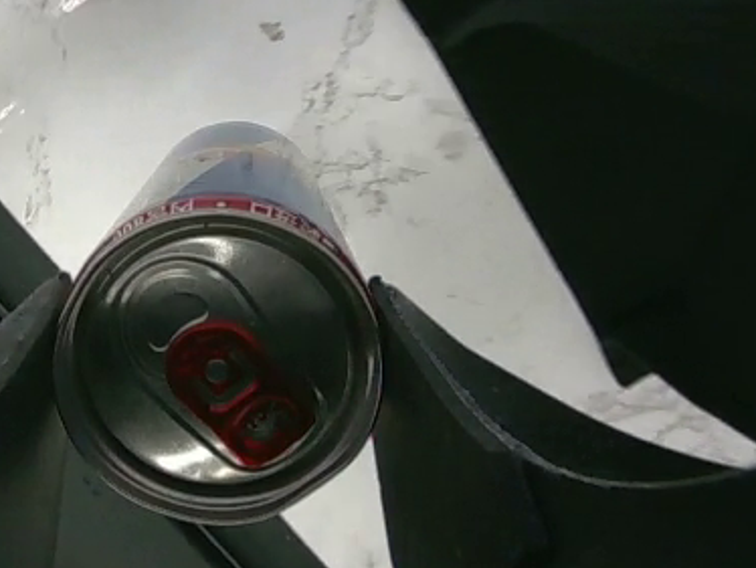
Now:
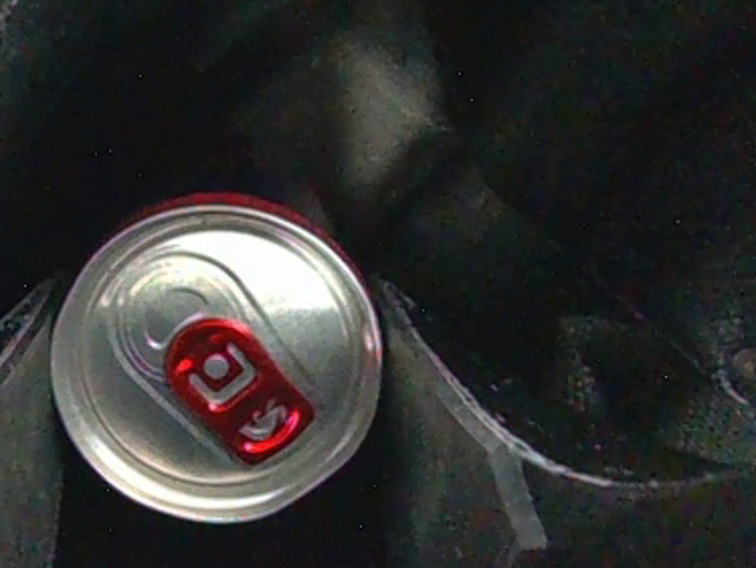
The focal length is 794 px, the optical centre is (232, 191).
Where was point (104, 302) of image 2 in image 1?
moved
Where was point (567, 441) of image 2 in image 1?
on the gripper
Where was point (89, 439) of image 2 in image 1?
moved
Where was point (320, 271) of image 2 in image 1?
moved
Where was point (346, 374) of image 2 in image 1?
moved
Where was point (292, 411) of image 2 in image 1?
moved
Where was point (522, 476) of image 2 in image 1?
on the gripper
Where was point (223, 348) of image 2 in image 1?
moved
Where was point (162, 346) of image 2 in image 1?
moved
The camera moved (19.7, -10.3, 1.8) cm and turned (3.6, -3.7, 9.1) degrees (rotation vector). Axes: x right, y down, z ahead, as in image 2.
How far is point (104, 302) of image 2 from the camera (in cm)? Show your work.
Same point in image 1: it moved, so can't triangulate
Estimated depth ≈ 11.6 cm
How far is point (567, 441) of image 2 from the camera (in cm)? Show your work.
Same point in image 1: it moves with the camera, so can't triangulate
Estimated depth ≈ 7.5 cm
